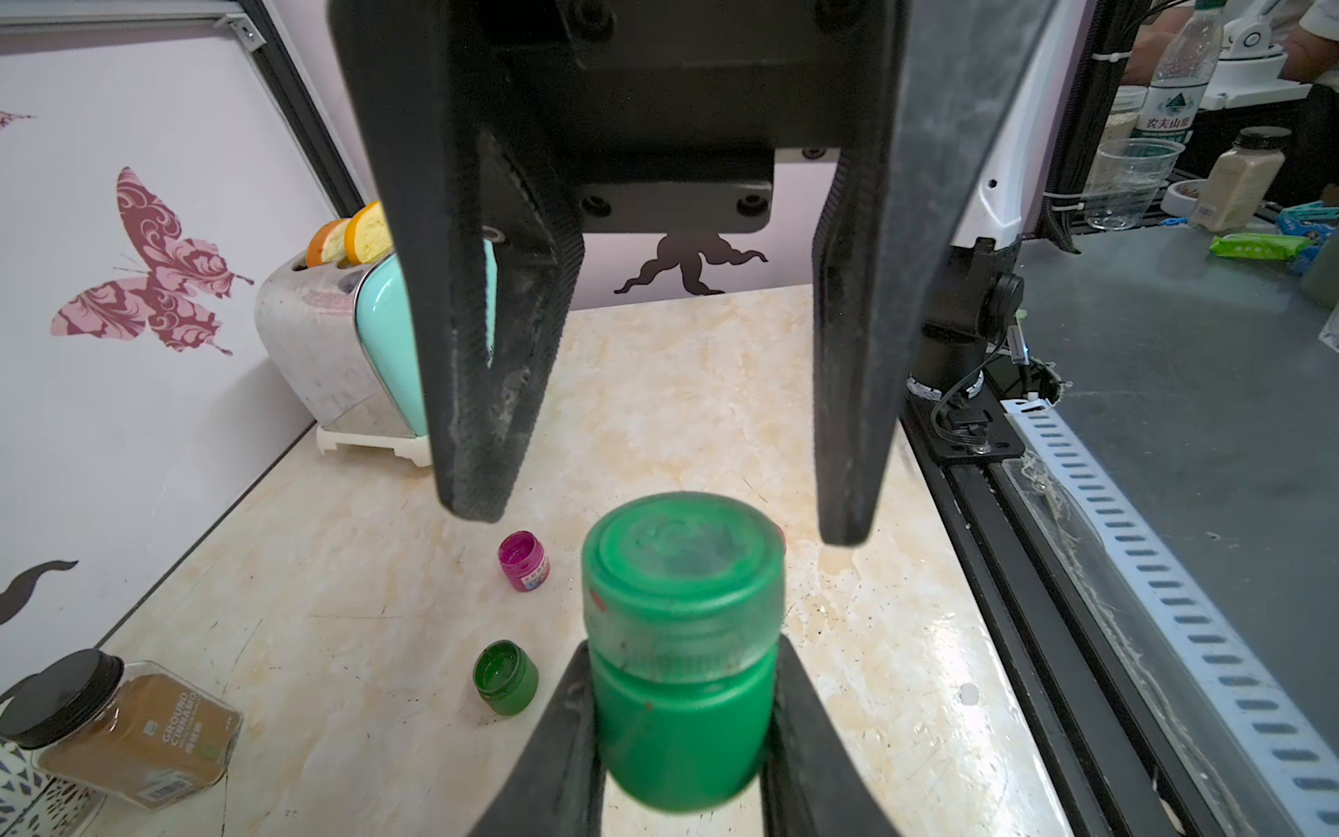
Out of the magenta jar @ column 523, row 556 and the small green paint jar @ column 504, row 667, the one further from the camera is the magenta jar.
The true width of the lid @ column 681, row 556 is 0.030 metres.
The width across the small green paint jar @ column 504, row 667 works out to 0.043 metres.
